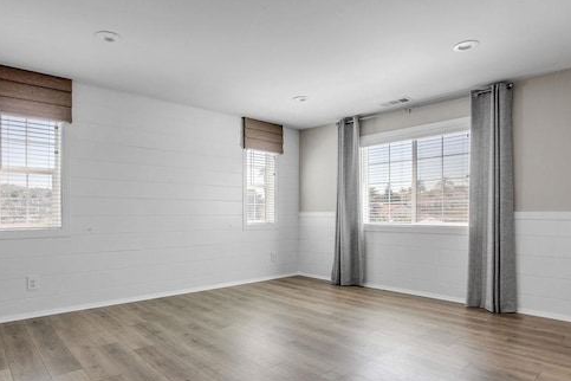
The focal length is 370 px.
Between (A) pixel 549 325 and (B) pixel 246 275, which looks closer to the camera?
(A) pixel 549 325

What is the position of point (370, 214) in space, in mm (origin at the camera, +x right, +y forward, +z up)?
(1293, 5793, -385)

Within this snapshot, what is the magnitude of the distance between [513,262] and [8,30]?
5438 millimetres

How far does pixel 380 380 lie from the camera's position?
247 centimetres

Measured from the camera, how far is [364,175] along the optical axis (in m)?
5.89

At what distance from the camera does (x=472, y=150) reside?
15.3ft

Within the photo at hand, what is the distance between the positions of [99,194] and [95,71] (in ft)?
4.49

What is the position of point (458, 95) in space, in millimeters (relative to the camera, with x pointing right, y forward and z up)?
(2136, 4859, 1174)

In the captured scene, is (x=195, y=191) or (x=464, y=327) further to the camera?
(x=195, y=191)

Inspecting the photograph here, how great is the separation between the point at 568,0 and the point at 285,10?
1.95 metres

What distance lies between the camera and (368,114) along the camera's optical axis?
226 inches

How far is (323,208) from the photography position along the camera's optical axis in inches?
250

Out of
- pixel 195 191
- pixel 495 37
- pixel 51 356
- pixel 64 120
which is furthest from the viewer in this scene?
pixel 195 191

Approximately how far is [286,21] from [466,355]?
117 inches

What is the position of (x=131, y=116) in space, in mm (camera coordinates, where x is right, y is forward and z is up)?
(-1934, 4576, 920)

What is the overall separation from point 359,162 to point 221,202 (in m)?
2.21

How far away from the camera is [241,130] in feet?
19.1

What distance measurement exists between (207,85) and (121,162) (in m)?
1.41

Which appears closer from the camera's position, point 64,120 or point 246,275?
point 64,120

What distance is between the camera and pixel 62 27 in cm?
295

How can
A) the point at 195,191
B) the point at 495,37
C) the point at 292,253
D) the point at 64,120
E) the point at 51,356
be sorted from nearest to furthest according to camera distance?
the point at 51,356, the point at 495,37, the point at 64,120, the point at 195,191, the point at 292,253

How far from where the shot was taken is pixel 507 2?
2.79m

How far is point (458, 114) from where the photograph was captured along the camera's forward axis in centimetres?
491
